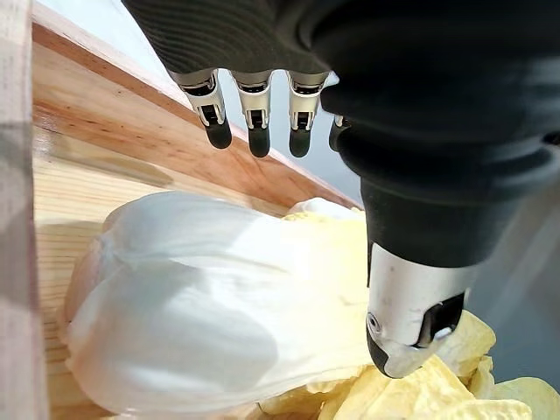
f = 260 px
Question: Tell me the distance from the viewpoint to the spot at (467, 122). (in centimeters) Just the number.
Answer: 4.4

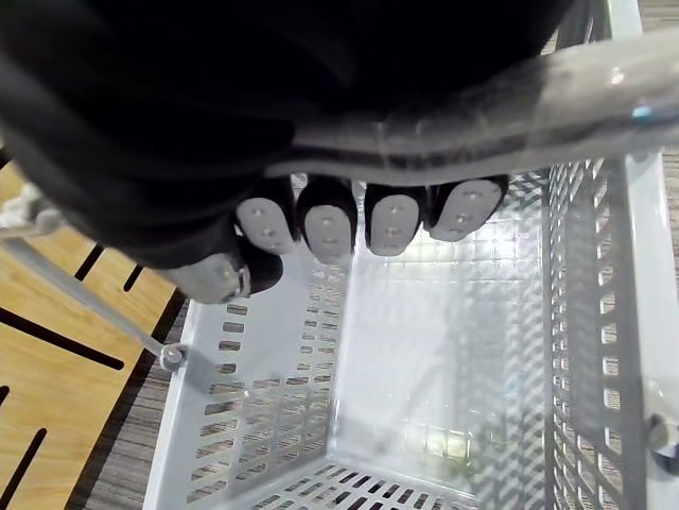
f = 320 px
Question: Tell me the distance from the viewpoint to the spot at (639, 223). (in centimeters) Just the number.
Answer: 10.9

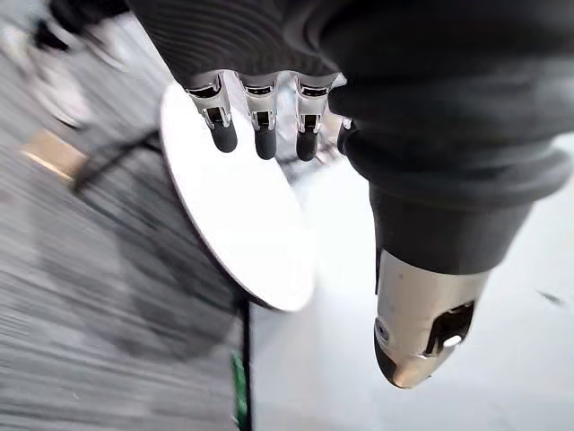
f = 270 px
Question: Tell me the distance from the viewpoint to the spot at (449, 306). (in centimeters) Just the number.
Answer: 6.9

